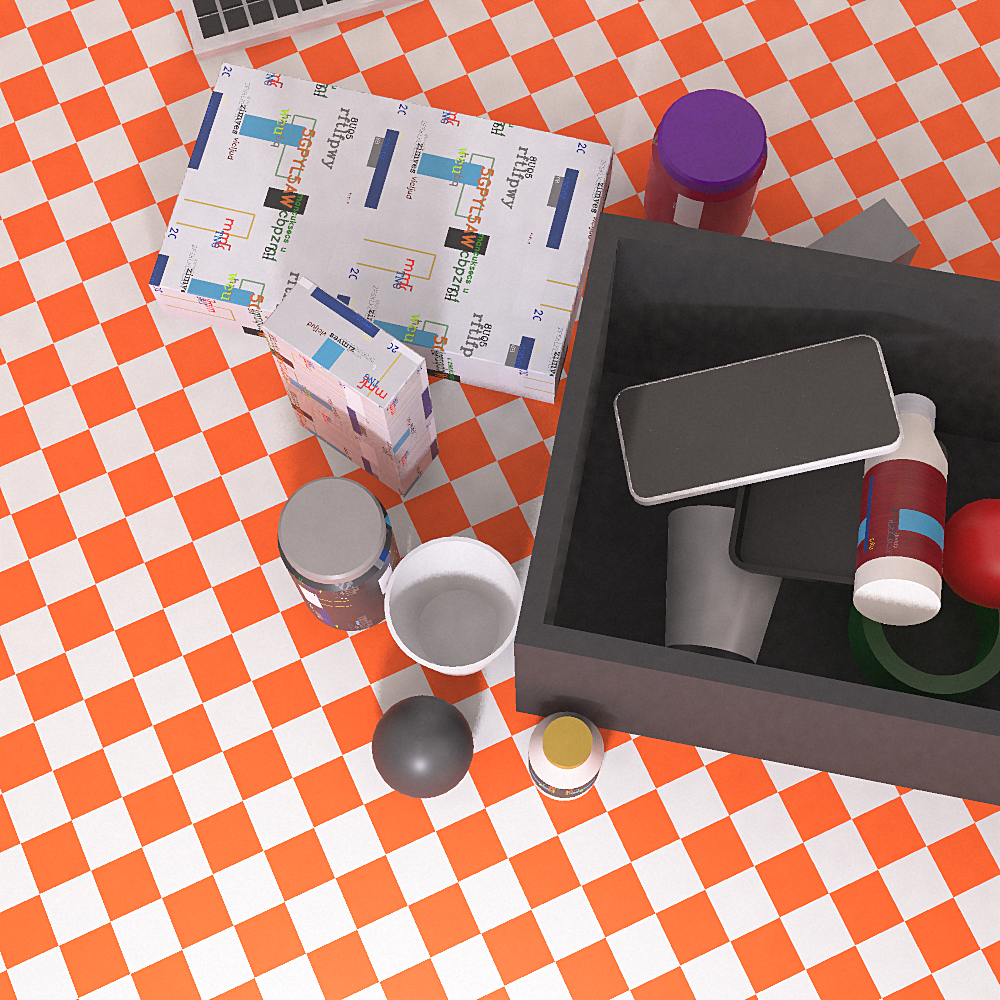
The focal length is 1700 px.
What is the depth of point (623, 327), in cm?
111.1
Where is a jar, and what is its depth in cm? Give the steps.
Location: (338, 551)
Edges: (292, 578), (391, 528)
Apparent span = √((391 − 292)² + (578 − 528)²) = 111 px
True span ≈ 6.7 cm
Distance = focal length × true span / apparent span = 1700 × 6.7 / 111 = 102.6 cm
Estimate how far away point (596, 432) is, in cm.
118.0
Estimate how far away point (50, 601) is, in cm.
115.4
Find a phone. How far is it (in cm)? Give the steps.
Location: (757, 420)
Edges: (622, 449), (891, 390)
Apparent span = √((891 − 622)² + (449 − 390)²) = 275 px
True span ≈ 15.9 cm
Distance = focal length × true span / apparent span = 1700 × 15.9 / 275 = 98.3 cm
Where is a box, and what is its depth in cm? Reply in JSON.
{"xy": [388, 224], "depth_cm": 117.1}
